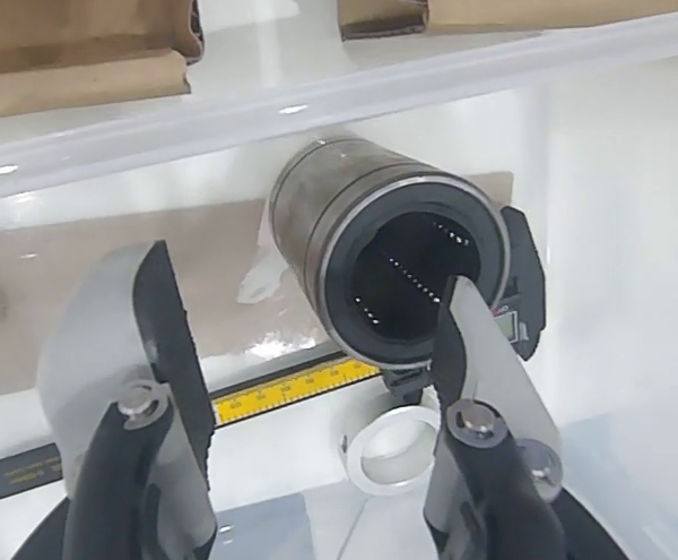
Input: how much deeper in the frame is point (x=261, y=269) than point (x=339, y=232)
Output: 7.3 centimeters
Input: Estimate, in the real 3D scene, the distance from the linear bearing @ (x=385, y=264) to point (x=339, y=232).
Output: 2.3 centimeters
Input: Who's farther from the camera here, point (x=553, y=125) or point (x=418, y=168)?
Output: point (x=553, y=125)
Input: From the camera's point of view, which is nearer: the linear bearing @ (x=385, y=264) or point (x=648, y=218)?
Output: the linear bearing @ (x=385, y=264)
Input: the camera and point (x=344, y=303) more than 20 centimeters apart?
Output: no
